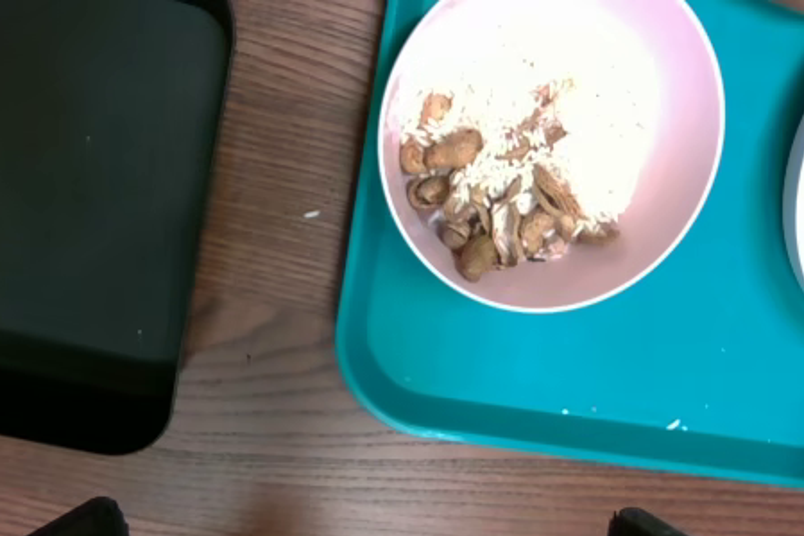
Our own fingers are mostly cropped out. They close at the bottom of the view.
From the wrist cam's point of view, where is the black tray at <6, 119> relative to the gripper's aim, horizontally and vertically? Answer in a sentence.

For the TCP to aim directly at the black tray at <6, 119>, the required in-plane correction is 145 mm to the left and 44 mm up.

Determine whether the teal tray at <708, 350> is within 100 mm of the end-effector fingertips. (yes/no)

no

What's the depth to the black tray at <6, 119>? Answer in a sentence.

From the lens, the black tray at <6, 119> is about 230 mm away.

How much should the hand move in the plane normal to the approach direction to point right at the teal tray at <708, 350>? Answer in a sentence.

To center the teal tray at <708, 350> on the tool axis, the gripper moves 161 mm to the right and 59 mm down.

